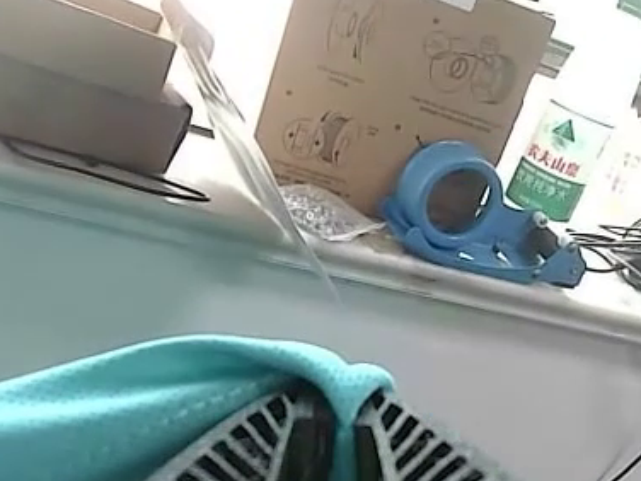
From the lens, pixel (413, 118) is about 64.5 cm away.
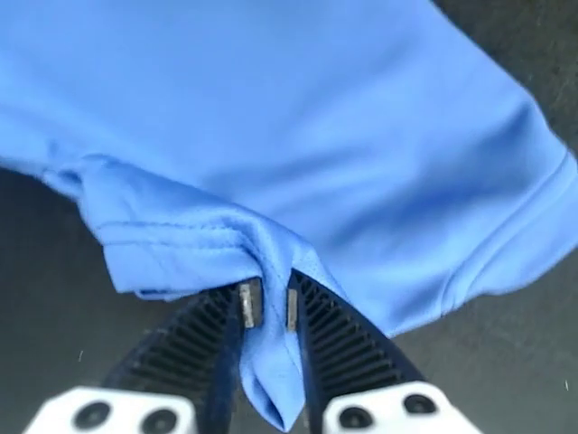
From the lens, pixel (67, 347) is about 20.0 cm away.
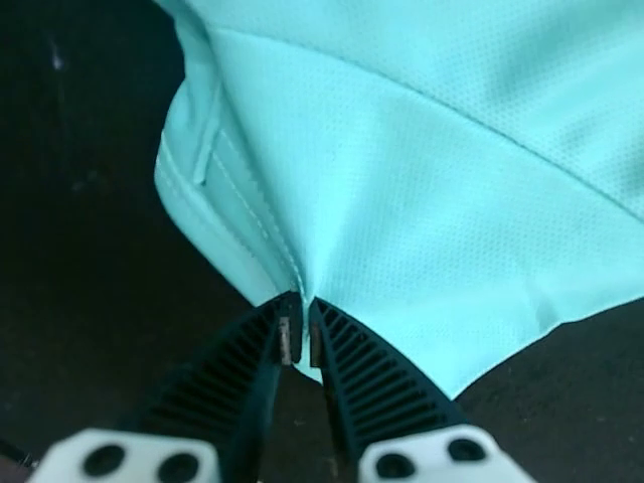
From the lens, pixel (520, 166) is about 12.8 cm away.
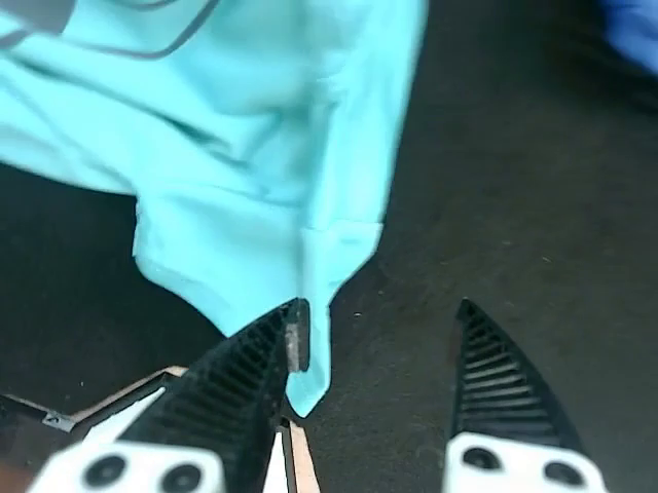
From the lens, pixel (428, 404) is about 23.8 cm away.
